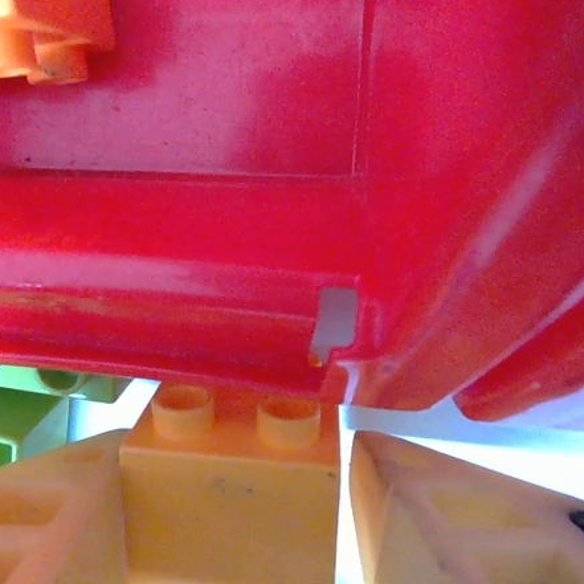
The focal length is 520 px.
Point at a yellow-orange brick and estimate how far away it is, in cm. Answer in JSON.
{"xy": [227, 472], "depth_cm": 7.2}
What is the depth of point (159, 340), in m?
0.062
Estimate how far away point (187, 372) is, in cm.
6.5
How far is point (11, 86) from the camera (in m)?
0.090
